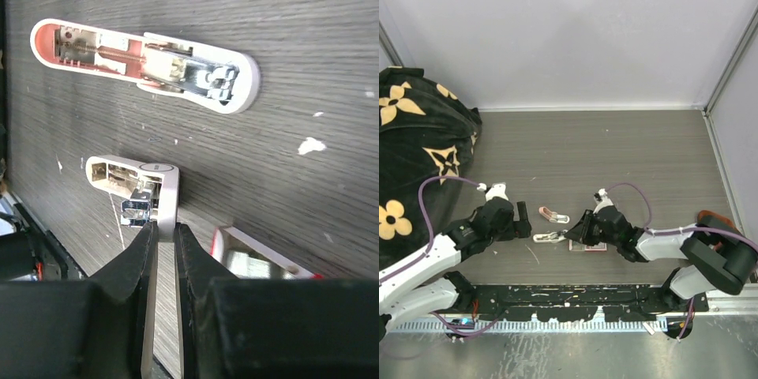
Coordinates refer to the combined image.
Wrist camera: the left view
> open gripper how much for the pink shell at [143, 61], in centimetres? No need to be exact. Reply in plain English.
A gripper closing on the pink shell at [143, 61] needs an opening of about 3 centimetres.
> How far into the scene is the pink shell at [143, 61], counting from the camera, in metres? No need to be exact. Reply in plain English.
Measured from the camera, the pink shell at [143, 61] is 0.16 metres away.
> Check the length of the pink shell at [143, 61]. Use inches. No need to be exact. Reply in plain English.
Lengthwise, the pink shell at [143, 61] comes in at around 4 inches.
